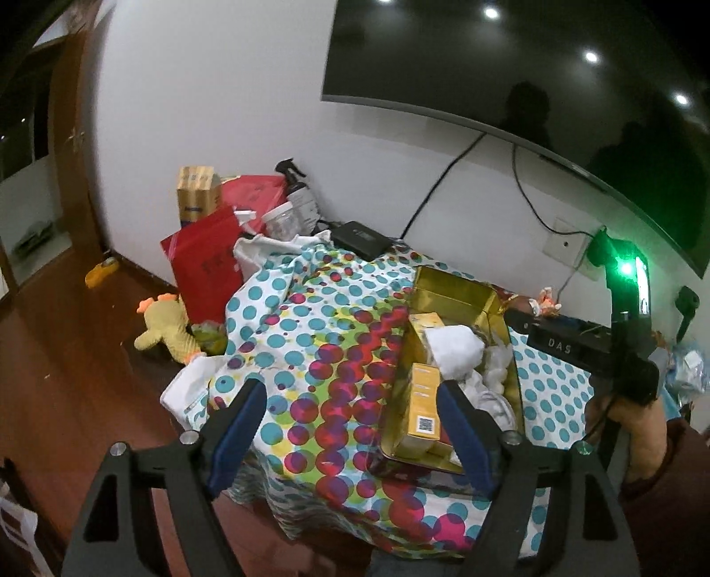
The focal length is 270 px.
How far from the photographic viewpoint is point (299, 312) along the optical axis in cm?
39.1

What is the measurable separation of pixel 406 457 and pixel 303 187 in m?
0.54

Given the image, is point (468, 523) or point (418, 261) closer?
point (468, 523)

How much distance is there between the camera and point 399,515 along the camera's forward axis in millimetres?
196

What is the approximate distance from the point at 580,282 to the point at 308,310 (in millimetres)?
592

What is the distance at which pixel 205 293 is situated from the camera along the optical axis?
0.40 meters

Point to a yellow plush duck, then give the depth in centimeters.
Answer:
(164, 333), 43.1 centimeters

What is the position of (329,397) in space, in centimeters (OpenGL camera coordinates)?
(-2.3, -10.2, -29.2)

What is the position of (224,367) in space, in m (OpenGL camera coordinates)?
(-0.152, -0.074, -0.299)

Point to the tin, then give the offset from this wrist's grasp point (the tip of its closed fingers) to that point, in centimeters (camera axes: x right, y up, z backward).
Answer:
[453,293], offset (18.2, 5.7, -32.8)

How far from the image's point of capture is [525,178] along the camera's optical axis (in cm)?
41.0

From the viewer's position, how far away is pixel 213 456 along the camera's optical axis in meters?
0.07

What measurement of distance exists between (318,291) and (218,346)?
215mm

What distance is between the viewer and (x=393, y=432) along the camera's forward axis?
0.26 meters

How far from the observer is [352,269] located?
1.620 feet

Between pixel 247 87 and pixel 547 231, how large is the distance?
78.9cm

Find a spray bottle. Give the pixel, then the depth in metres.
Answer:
(297, 195), 0.553 metres

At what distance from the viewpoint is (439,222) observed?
0.54m

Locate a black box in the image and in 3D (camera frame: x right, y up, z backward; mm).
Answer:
[360,240], at (20, 135, -547)

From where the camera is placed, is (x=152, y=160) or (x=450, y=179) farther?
(x=152, y=160)

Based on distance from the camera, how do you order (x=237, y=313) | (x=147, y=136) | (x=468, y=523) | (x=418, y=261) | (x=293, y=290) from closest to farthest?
1. (x=468, y=523)
2. (x=237, y=313)
3. (x=293, y=290)
4. (x=418, y=261)
5. (x=147, y=136)
